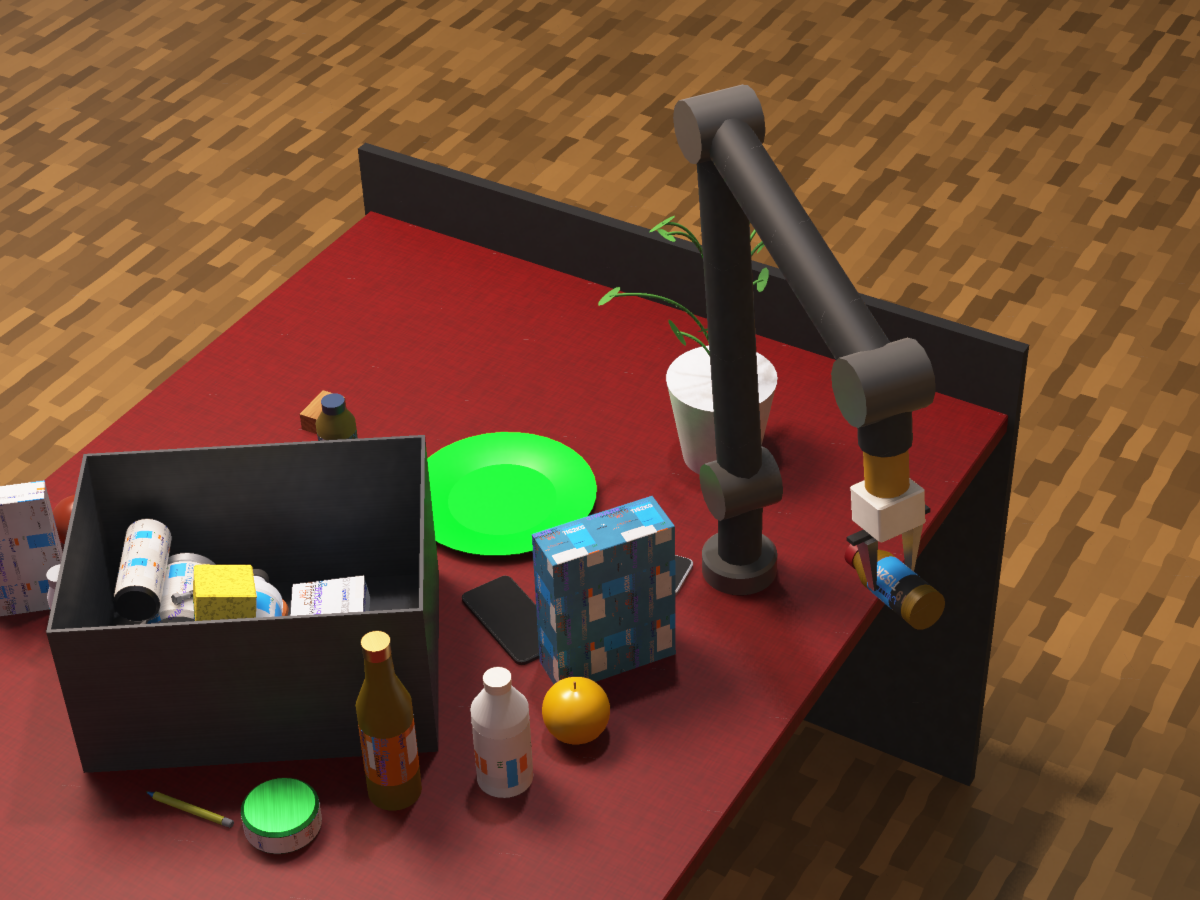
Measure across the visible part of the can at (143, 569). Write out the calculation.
Actual size ≈ 5.2 cm
Edge pixels: (120, 565), (165, 574)
Apparent size = sqrt((165 - 120)^2 + (574 - 565)^2) = 46 px
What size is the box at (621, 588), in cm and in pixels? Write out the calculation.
Actual size ≈ 16.1 cm
Edge pixels: (535, 594), (674, 585)
Apparent size = sqrt((674 - 535)^2 + (594 - 585)^2) = 139 px
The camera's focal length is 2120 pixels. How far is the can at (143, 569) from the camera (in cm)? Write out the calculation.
Distance = focal length * actual size / apparent size = 2120 * 5.2 / 46 = 239.7 cm
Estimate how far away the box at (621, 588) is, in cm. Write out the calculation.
Distance = focal length * actual size / apparent size = 2120 * 16.1 / 139 = 245.6 cm
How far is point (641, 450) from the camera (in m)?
2.807
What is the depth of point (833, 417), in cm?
285.1
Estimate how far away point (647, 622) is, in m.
2.456
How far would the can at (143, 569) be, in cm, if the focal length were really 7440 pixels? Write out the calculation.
Distance = focal length * actual size / apparent size = 7440 * 5.2 / 46 = 841.0 cm
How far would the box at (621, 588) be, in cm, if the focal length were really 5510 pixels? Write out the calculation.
Distance = focal length * actual size / apparent size = 5510 * 16.1 / 139 = 638.2 cm
